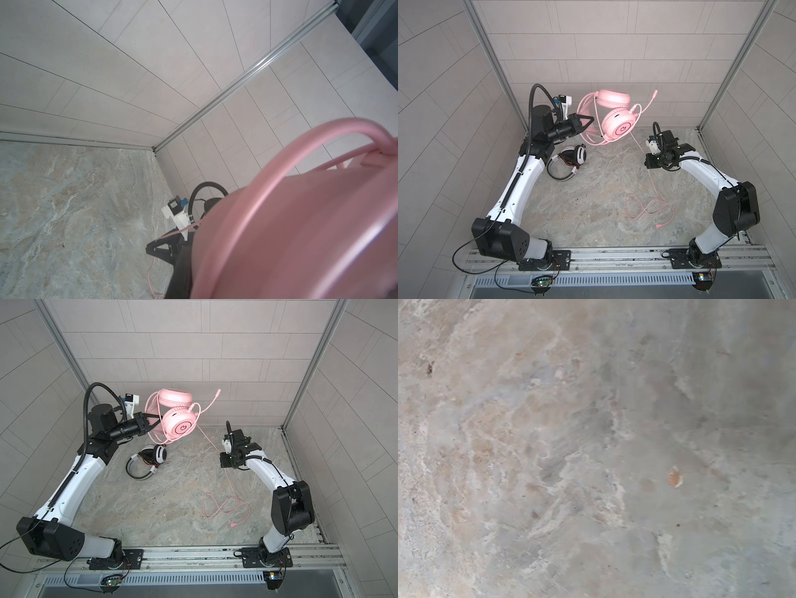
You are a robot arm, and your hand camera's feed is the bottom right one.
**Question:** Range to the small orange fleck at [675, 478]?
**Answer:** 22.8 centimeters.

**Question:** What's the depth of point [582, 595] in this frame?
**Answer:** 21.9 centimeters.

**Question:** I want to know how far point [678, 309] is from the small orange fleck at [675, 478].
**Answer:** 9.6 centimeters.

**Question:** Give me the direct distance from point [732, 404] to point [675, 377].
**Answer:** 3.3 centimeters.

**Question:** In this picture, how far from the camera is point [678, 309]?
**Answer:** 23.6 centimeters.

**Question:** What is the direct line distance between point [678, 362] and point [582, 595]?
**Answer:** 14.7 centimeters.

**Question:** Find the distance between point [732, 404] and the camera.
**Answer:** 23.4 centimeters.

**Question:** Between point [782, 404] and point [657, 381], how far is it?
**Answer:** 6.5 centimeters.

